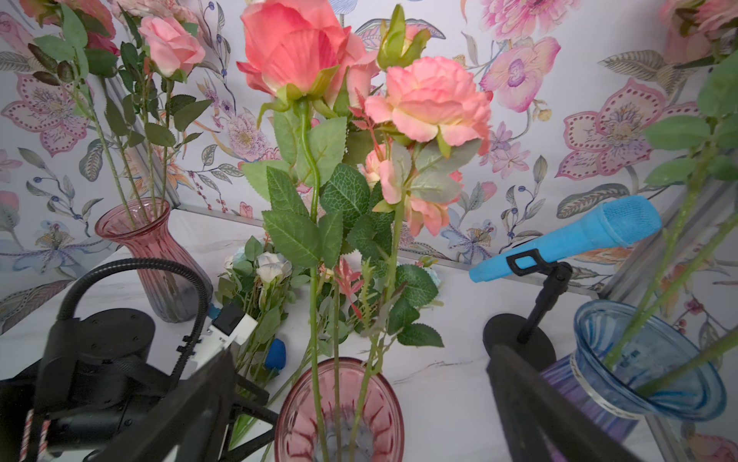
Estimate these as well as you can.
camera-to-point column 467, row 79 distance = 14 cm
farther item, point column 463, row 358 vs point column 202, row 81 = point column 202, row 81
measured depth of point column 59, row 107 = 58 cm
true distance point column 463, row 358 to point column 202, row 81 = 74 cm
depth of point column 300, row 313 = 51 cm
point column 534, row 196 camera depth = 50 cm
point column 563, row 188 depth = 48 cm
